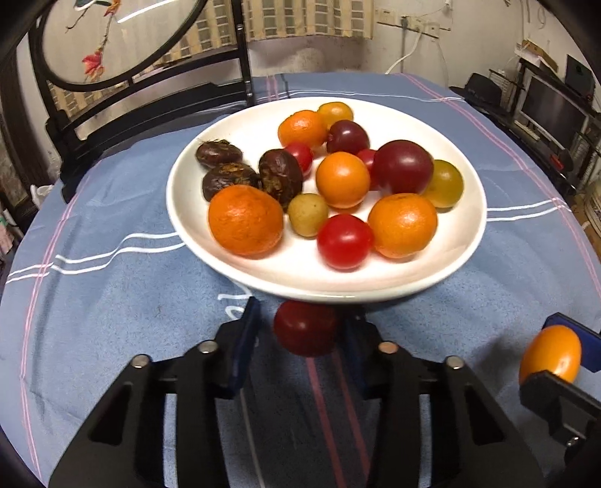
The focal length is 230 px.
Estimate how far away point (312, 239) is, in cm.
14.8
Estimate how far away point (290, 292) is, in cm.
9.5
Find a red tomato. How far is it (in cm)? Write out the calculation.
Position in the image: (345, 239)
Edge pixels: (329, 265), (359, 219)
Span in pixels = sqrt((359 - 329)^2 + (265 - 219)^2) = 55 px
True span: about 2.9 cm
Depth = focal length * true span / span in pixels = 230 * 2.9 / 55 = 12.1 cm
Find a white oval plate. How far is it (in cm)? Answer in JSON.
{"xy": [293, 271], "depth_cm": 13.1}
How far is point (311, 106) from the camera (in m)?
0.24
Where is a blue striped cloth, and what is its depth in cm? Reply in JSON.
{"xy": [103, 285], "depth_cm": 13.6}
